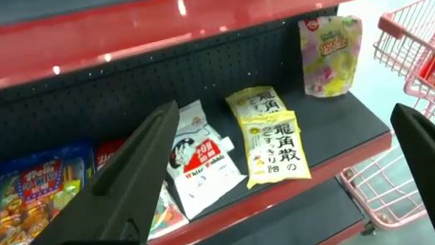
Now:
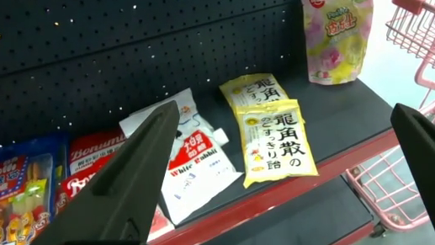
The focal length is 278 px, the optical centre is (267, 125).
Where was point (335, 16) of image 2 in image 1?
[328, 38]
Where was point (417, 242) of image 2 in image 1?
[405, 239]
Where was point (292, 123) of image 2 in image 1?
[289, 132]
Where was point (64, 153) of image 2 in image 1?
[92, 157]
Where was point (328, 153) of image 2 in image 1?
[321, 159]
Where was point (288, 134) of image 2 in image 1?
[285, 142]
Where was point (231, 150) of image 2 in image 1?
[236, 155]
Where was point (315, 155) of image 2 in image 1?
[309, 160]
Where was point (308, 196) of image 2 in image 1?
[304, 196]
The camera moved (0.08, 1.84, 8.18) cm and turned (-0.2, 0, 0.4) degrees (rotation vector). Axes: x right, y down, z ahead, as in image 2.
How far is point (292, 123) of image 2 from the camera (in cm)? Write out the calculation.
Match in image 1: (289, 132)
Lens distortion: small
Corrected for the turn = (289, 132) rotated by (0.2, 0, -0.4) degrees = (289, 131)
Shift in y = 131 - 123 = 8 px, too small to triangulate
Depth by eye ~ 55.6 cm
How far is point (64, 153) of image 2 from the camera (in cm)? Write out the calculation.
Match in image 1: (92, 157)
Lens distortion: small
Corrected for the turn = (92, 157) rotated by (0.2, 0, -0.4) degrees = (92, 157)
Shift in x = 92 - 64 = 28 px
Pixels from centre = 92 - 267 = -175 px
Depth = (focal length * move right - pixels from centre * move ahead) / shift = (278 * 0.08 - (-175) * 8.18) / 28 = (22.24 - (-1431.5)) / 28 = 1453.74 / 28 = 51.9 cm
